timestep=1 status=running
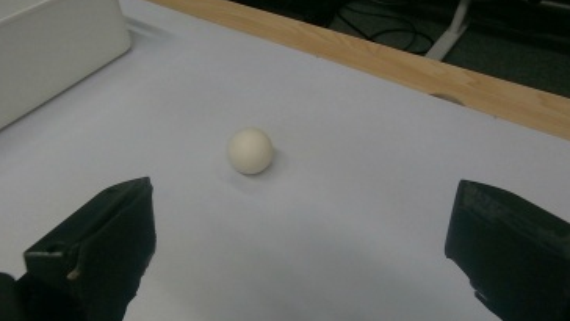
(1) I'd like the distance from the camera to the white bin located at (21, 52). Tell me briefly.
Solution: Around 13.2 in.
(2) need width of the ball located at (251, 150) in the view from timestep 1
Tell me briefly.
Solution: Maybe 1.6 in.
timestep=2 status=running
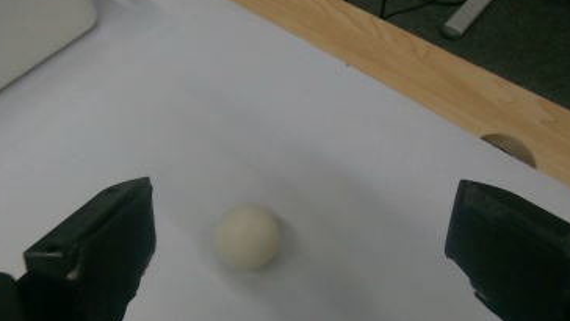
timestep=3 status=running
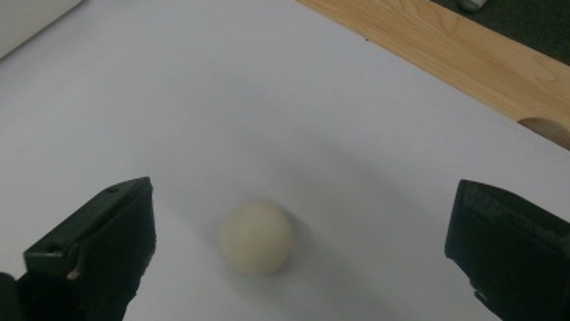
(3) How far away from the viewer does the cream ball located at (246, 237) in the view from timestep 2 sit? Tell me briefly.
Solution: Roughly 7.9 in.
